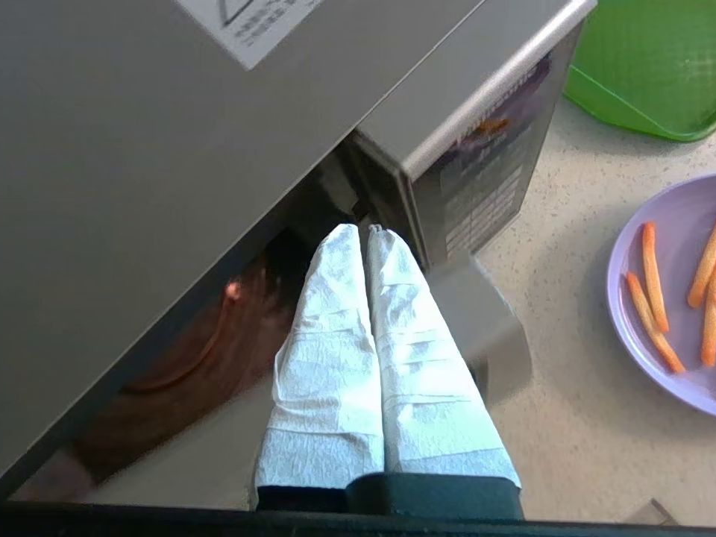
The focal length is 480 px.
Operator: Pixel (24,83) to the plate near (679,283), how far? (in cm) No need to be exact.
Robot: 47
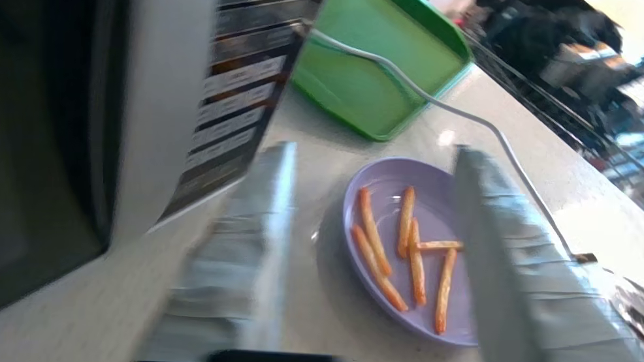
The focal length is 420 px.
Operator: Pixel (634,121) to pixel (172,270), how far? (in cm) No need to be exact.
Robot: 128
